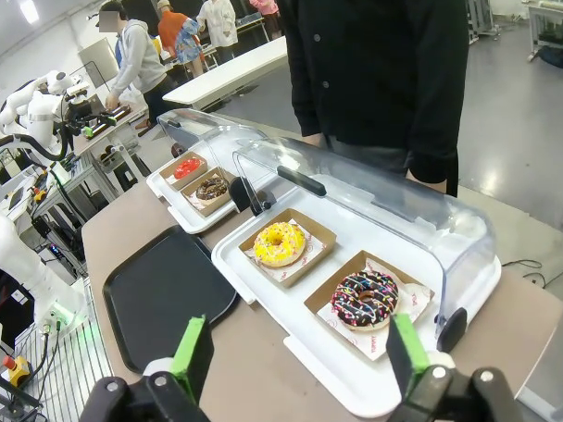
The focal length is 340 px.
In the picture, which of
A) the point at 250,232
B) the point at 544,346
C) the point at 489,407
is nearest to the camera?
the point at 489,407

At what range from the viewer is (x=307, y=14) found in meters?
0.535

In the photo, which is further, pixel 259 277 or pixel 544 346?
pixel 259 277

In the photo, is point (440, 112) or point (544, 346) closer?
point (544, 346)

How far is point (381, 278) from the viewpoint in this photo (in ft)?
1.442

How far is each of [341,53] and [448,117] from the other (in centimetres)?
20.9

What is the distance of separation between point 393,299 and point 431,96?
0.303 m

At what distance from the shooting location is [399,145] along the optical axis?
59.6 cm

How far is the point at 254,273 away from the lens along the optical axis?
58.4cm

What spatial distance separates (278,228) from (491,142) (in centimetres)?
174.9

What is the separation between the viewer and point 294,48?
25.75 inches

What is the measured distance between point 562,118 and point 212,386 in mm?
2358

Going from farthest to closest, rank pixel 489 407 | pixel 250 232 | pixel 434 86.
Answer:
1. pixel 250 232
2. pixel 434 86
3. pixel 489 407

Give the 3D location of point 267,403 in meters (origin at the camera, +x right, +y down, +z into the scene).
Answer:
(-0.019, 0.256, 0.398)

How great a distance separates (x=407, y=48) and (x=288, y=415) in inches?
21.85

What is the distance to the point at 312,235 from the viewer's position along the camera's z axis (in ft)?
1.907

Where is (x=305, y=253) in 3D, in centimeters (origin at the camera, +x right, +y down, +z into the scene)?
(3.9, 7.0, 55.9)

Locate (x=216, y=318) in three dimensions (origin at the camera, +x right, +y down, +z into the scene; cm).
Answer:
(-11.0, 18.0, 54.0)

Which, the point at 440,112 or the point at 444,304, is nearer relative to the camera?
the point at 444,304

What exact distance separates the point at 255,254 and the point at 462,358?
1.220 feet

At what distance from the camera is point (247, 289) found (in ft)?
1.780

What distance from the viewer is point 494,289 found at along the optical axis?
1.329ft

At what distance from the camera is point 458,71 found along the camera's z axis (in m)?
0.424
